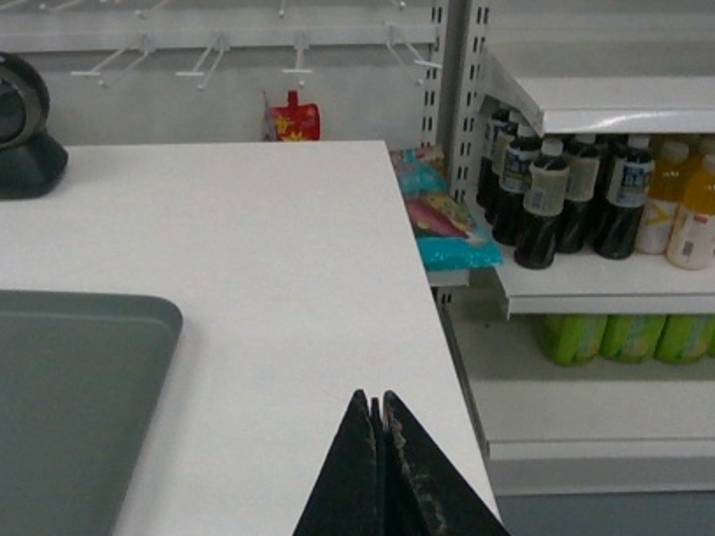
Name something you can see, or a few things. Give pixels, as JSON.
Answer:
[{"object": "white shelf", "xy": [678, 94]}]

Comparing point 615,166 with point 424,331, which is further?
point 615,166

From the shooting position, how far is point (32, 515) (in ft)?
1.176

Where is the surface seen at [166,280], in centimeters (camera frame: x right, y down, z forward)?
(-15.5, 1.0, 55.5)

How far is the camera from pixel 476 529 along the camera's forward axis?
75 mm

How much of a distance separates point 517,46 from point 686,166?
12.83 inches

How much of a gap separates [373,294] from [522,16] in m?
0.817

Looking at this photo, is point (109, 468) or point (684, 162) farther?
point (684, 162)

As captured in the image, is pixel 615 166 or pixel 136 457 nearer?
pixel 136 457

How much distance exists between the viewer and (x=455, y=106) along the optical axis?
4.188ft

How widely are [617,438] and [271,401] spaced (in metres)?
0.920

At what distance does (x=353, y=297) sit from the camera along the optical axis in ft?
1.803

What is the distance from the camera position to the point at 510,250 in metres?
1.179

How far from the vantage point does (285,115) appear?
3.926 feet

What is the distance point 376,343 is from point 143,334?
0.166 meters

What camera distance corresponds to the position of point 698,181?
43.35 inches

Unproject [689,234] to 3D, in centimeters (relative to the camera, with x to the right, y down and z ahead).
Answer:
(50.8, -5.2, 112.2)

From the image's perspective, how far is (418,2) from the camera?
116.8 centimetres
